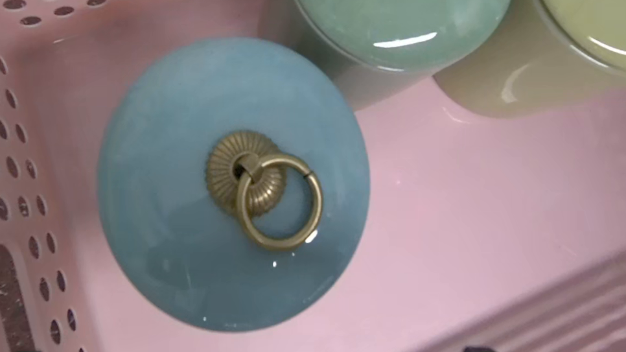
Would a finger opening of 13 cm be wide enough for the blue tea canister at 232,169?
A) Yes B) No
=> A
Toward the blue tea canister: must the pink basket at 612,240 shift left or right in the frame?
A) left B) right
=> A
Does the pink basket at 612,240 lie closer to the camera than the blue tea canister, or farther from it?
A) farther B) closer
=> A
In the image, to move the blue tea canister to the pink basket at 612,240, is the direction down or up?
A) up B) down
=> B
